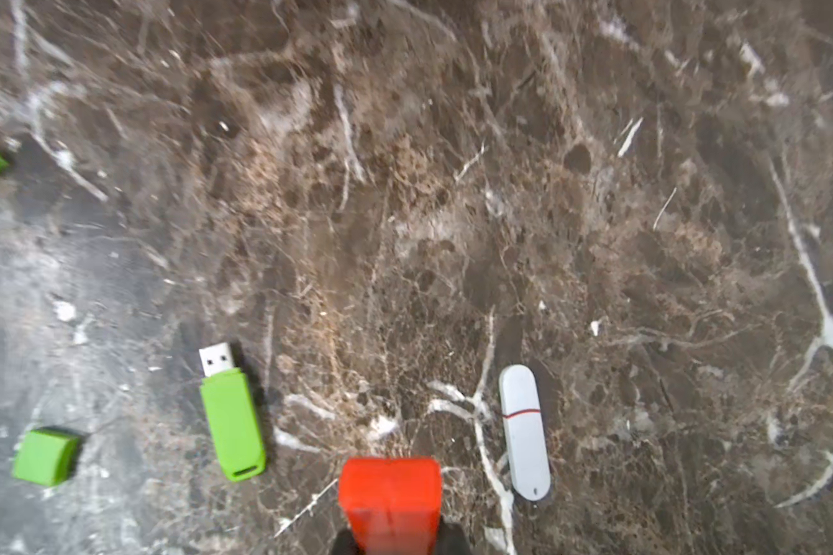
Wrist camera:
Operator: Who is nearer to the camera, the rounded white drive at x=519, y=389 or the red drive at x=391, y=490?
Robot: red drive
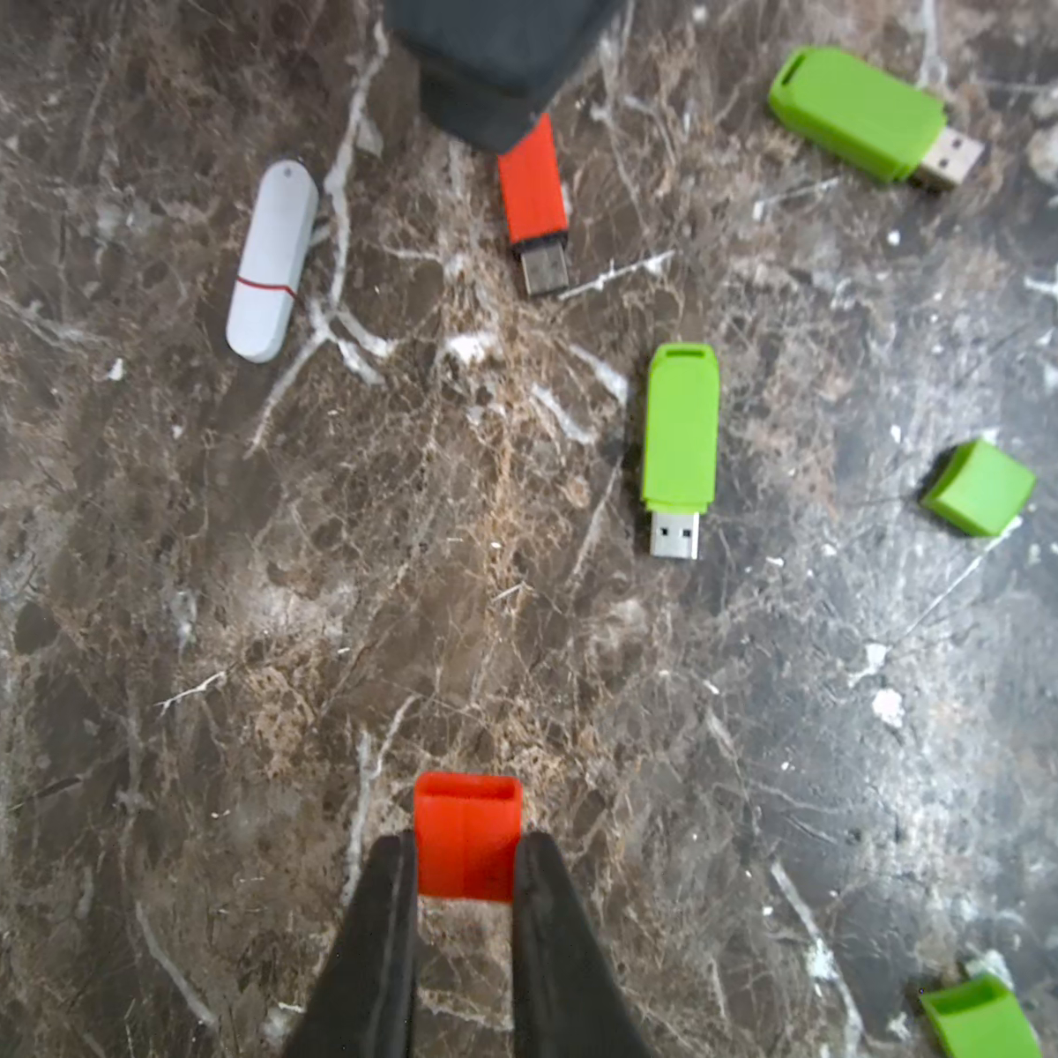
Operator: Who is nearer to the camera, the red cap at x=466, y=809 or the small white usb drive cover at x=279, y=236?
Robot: red cap
